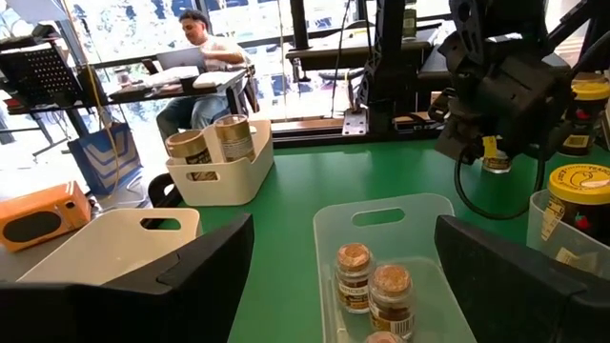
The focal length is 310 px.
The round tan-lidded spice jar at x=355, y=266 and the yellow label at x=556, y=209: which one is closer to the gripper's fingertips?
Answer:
The round tan-lidded spice jar
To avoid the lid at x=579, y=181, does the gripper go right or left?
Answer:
Left
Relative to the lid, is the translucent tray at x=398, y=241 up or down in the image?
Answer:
Down
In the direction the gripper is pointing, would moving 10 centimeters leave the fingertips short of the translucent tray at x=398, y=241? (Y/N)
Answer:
Y
